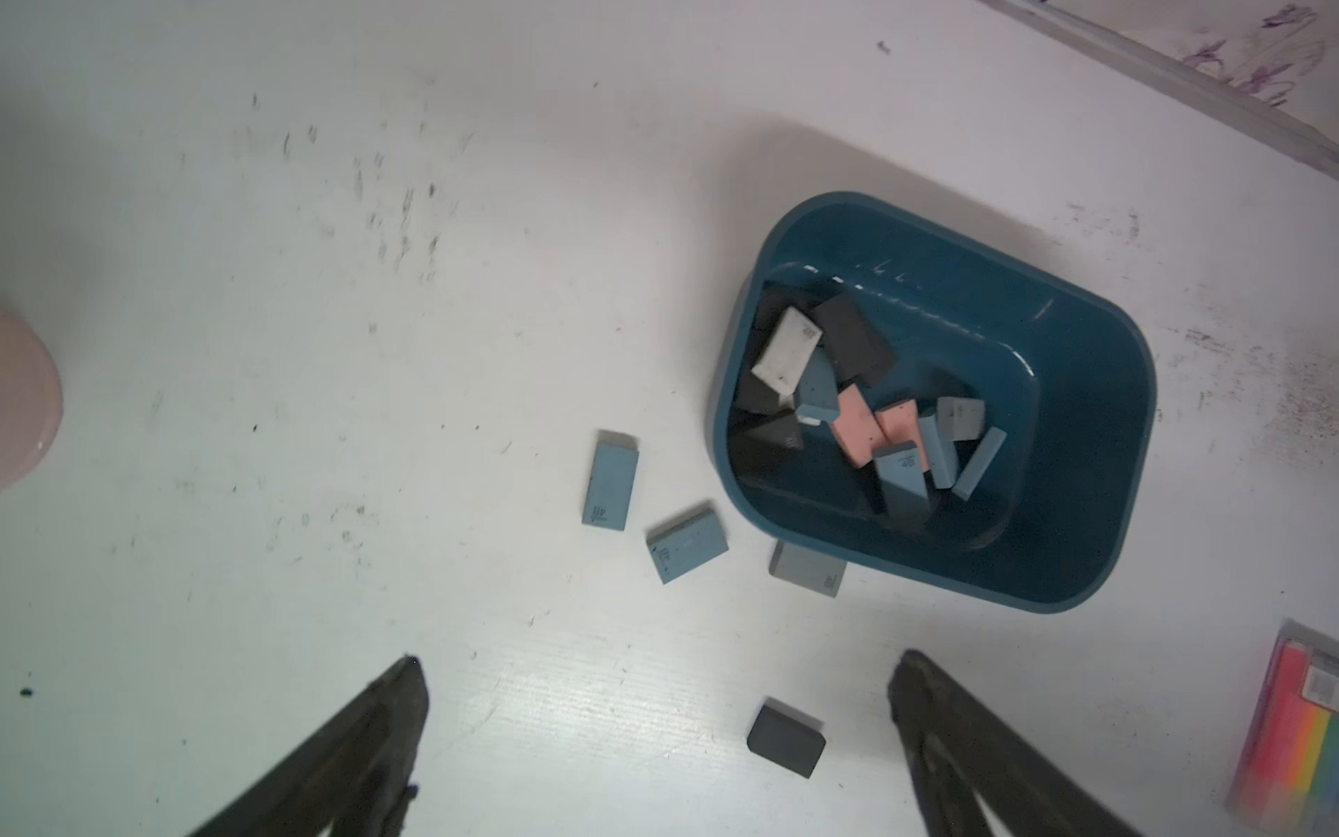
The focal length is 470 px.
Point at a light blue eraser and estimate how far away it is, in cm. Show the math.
Pixel: (992, 440)
Edge pixels: (958, 496), (999, 429)
Size in the image = √((999 - 958)² + (496 - 429)²) = 79 px
Real size ≈ 4.8 cm
Depth = focal length × real size / size in the image = 470 × 4.8 / 79 = 28.6 cm
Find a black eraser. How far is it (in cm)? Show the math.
Pixel: (788, 742)
Edge pixels: (753, 725), (818, 757)
Size in the image = √((818 - 753)² + (757 - 725)²) = 72 px
Real size ≈ 4.7 cm
Depth = focal length × real size / size in the image = 470 × 4.7 / 72 = 30.7 cm
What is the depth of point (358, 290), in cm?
25.4
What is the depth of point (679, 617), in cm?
28.6
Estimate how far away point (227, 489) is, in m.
0.245
